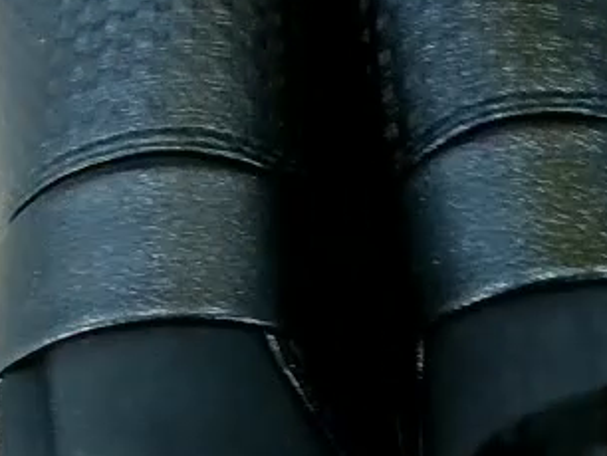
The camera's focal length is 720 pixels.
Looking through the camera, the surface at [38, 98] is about 12.0 centimetres away.
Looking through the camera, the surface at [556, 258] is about 9.0 centimetres away.
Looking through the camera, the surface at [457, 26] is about 10.6 centimetres away.
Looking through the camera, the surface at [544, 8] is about 10.3 centimetres away.
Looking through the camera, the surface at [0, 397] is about 10.3 centimetres away.
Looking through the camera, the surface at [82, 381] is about 9.3 centimetres away.
